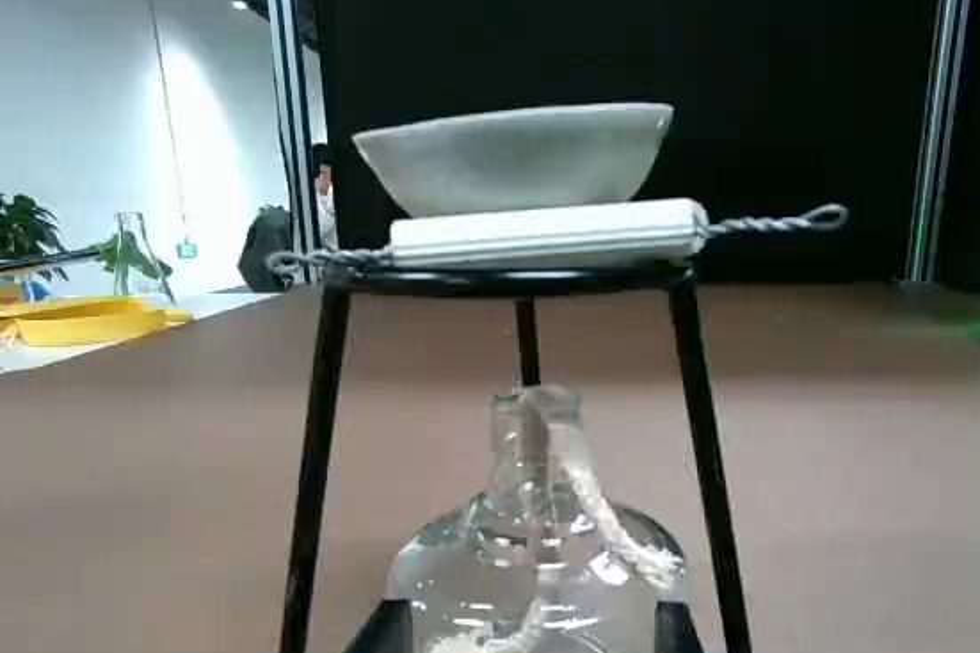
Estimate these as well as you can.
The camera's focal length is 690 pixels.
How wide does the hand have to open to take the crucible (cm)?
1.6 centimetres
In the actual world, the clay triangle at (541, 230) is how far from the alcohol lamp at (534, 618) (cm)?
8.5 centimetres
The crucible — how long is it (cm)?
5.5 centimetres
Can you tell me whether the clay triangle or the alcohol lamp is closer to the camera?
the clay triangle
